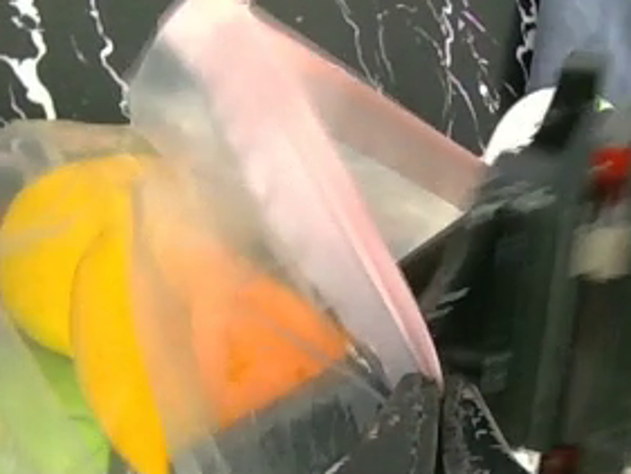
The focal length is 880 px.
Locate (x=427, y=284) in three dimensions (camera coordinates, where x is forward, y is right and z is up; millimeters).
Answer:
(158, 20, -9)

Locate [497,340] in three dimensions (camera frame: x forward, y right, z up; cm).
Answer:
(14.1, 3.0, -1.7)

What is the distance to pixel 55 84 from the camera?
1.321 ft

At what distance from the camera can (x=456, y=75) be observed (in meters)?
0.53

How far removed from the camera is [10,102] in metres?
0.39

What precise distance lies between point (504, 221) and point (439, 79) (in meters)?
0.40

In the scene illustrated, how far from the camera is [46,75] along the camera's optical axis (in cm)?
40.2

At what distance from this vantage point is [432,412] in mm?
123

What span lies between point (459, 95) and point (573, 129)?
336mm

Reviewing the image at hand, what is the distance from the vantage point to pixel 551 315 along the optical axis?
0.440 feet

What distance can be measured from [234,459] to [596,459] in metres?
0.08

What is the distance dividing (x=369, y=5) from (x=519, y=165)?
380mm

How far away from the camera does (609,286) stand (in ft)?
0.46

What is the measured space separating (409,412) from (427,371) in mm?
25

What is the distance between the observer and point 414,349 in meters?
0.15

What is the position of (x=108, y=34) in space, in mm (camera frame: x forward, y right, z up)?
(420, -91, 91)

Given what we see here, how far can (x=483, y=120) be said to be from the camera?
0.53m
